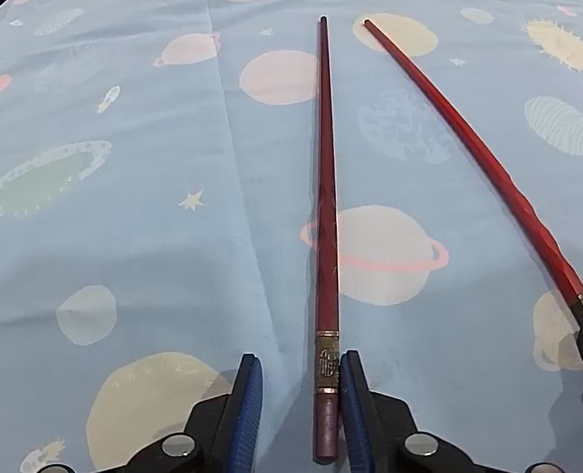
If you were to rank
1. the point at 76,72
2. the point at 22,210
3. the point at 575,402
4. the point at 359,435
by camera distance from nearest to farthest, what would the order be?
the point at 359,435, the point at 575,402, the point at 22,210, the point at 76,72

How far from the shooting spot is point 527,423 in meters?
0.113

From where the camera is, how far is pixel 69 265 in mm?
152

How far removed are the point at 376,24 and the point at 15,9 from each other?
35.7 centimetres

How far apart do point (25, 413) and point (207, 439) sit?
0.087m

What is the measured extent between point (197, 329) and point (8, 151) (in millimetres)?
159

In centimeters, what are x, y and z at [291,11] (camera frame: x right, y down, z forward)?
(0.0, -15.0, 25.2)

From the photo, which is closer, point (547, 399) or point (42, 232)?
point (547, 399)

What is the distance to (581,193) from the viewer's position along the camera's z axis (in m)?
0.166

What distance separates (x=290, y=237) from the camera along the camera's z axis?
0.511 ft

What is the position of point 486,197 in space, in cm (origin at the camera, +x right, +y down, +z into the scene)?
(8.3, -1.7, 16.5)

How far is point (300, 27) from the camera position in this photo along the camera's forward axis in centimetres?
23.9

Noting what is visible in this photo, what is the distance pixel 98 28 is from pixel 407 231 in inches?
10.29

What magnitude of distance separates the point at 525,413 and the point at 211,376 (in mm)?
105

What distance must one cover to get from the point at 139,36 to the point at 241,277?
0.196 metres

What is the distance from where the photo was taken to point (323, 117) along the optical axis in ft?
0.621

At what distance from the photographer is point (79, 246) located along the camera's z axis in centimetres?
15.7

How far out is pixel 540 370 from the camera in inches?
4.84

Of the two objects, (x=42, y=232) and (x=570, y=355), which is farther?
(x=42, y=232)

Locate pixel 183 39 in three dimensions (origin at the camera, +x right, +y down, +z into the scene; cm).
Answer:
(-6.7, -12.3, 23.7)

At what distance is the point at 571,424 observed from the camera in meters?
0.111

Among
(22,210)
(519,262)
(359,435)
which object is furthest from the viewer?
(22,210)
